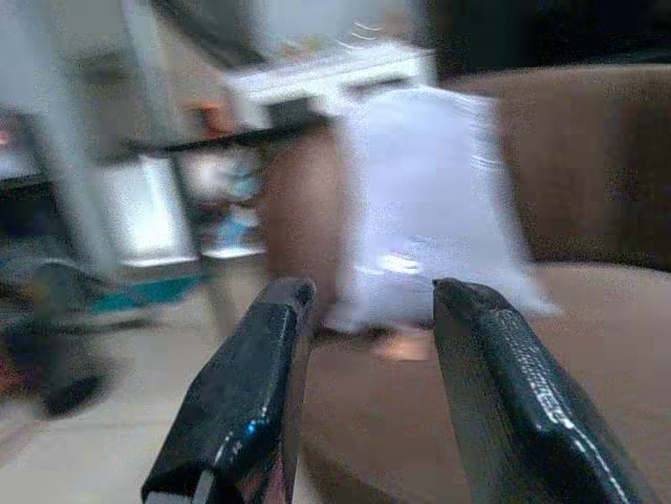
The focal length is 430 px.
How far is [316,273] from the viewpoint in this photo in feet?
2.101

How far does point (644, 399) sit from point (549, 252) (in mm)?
447

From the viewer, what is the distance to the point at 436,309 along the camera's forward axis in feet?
0.344

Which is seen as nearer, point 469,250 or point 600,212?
point 469,250

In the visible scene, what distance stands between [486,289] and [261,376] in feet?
0.170

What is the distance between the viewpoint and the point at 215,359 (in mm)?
68

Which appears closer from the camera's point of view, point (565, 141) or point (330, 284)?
point (330, 284)

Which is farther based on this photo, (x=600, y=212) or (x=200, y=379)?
(x=600, y=212)

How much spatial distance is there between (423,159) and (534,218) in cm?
32.3

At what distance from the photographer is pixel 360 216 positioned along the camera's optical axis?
0.601 metres

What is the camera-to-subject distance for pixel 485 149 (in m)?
0.666

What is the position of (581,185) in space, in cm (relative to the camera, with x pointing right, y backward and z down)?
(44.5, -78.4, -12.9)

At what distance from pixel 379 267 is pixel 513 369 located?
50.4cm

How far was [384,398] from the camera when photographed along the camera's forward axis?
46.4 centimetres

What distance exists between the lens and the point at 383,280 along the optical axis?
1.868ft

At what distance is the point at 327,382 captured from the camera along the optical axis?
1.693ft

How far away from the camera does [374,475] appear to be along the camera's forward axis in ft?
1.431

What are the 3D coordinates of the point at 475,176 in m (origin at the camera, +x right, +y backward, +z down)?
(0.196, -0.619, -0.113)

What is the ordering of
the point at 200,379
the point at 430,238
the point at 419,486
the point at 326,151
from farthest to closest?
the point at 326,151, the point at 430,238, the point at 419,486, the point at 200,379

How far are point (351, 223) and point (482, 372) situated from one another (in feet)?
1.769

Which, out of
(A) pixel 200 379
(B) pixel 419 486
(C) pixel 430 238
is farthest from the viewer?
(C) pixel 430 238

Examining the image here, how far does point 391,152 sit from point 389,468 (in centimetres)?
41.3

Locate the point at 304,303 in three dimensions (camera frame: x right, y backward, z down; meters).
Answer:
(-0.007, -0.083, 0.010)
